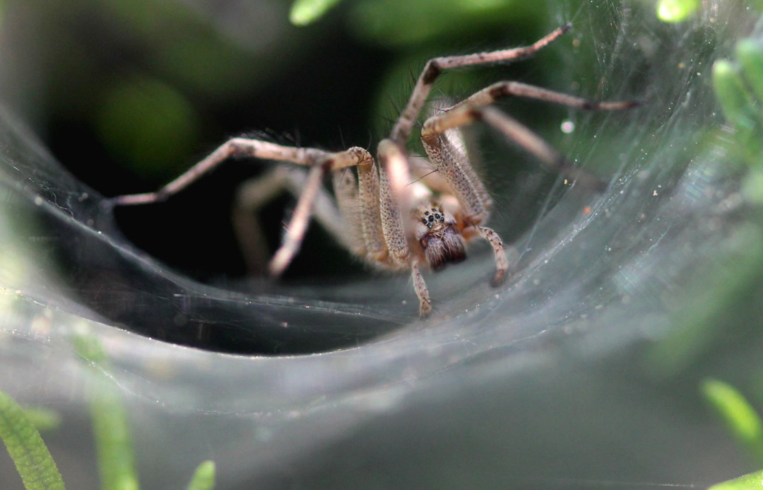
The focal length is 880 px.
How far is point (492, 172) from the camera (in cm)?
7.4
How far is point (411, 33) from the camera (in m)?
0.073
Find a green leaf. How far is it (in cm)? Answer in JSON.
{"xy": [732, 92], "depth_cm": 5.5}
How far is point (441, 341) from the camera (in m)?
0.062
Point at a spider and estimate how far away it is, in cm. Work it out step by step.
Pixel: (398, 180)
Endpoints: (116, 203), (635, 104)
Span in pixels = √((635 − 116)² + (203 − 104)²) = 528 px
Actual span ≈ 4.1 cm
Depth = focal length × actual span / span in pixels = 880 × 4.1 / 528 = 6.8 cm
